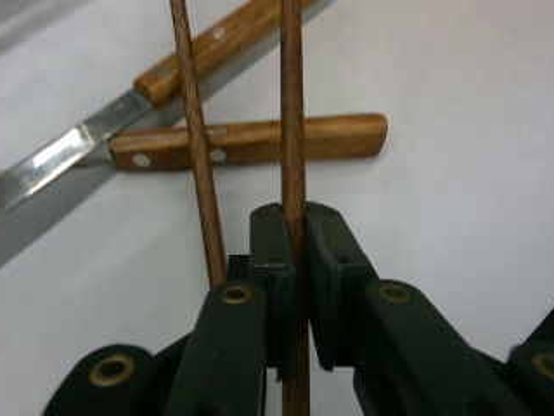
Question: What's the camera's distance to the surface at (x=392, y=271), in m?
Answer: 0.136 m

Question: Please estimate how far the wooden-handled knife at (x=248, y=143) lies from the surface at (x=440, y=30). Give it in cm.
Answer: 10.7 cm

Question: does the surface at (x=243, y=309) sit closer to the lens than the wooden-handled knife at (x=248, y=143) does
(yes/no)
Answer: yes

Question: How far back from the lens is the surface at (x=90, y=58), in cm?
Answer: 14.9 cm

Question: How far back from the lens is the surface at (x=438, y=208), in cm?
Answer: 14.5 cm

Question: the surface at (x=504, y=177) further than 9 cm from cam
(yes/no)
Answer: yes

